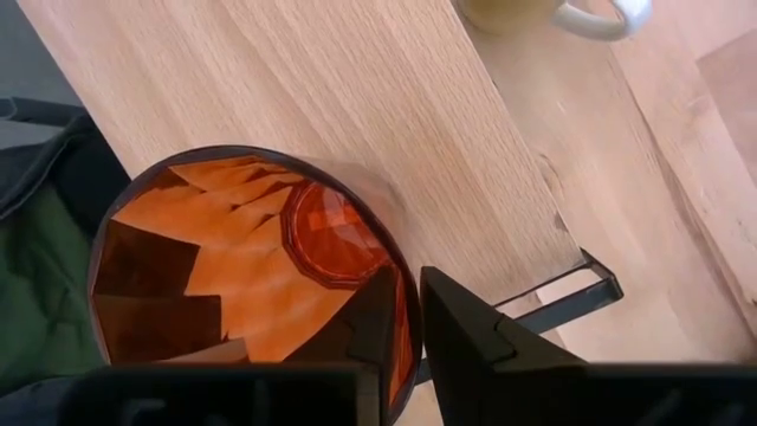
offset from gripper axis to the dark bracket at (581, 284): Right: 8.0 centimetres; down: 3.2 centimetres
